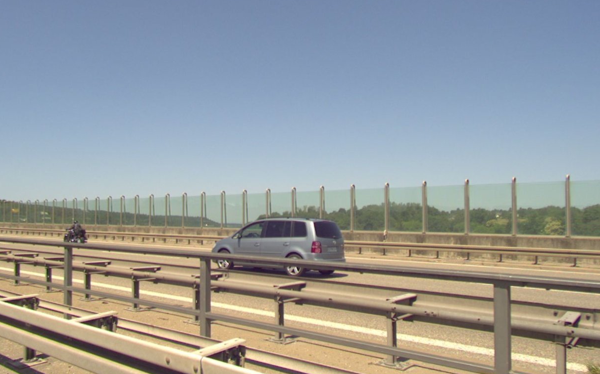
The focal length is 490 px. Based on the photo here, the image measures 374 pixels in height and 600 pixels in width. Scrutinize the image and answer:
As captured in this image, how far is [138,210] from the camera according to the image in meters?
39.1

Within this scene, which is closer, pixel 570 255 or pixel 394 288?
pixel 394 288

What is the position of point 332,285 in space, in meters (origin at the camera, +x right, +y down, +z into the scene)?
(0.78, 2.37, 12.27)

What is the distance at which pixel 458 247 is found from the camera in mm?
22238

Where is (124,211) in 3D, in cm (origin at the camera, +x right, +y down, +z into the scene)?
(-1473, 202, 4003)

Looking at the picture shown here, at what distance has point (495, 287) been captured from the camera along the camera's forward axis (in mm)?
12878

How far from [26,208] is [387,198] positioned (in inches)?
1648

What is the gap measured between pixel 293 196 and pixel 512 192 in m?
11.8

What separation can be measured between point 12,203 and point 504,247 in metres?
51.5

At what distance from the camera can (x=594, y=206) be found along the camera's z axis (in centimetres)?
2083

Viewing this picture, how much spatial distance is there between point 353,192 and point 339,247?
1473 centimetres

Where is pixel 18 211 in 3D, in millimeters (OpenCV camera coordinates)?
(-31076, 2644, 51786)

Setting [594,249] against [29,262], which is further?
[594,249]

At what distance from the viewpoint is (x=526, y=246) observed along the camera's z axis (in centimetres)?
2187

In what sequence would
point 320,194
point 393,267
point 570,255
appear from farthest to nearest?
1. point 320,194
2. point 570,255
3. point 393,267

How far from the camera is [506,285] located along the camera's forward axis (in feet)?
44.4

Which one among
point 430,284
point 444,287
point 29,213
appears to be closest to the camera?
point 444,287

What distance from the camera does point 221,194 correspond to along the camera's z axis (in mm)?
32766

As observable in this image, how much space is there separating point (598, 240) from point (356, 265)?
1311 centimetres

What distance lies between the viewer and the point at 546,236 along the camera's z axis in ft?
71.1

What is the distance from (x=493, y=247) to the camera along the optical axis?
893 inches

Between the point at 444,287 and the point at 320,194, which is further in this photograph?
the point at 320,194

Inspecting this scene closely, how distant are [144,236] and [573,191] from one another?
27191 mm
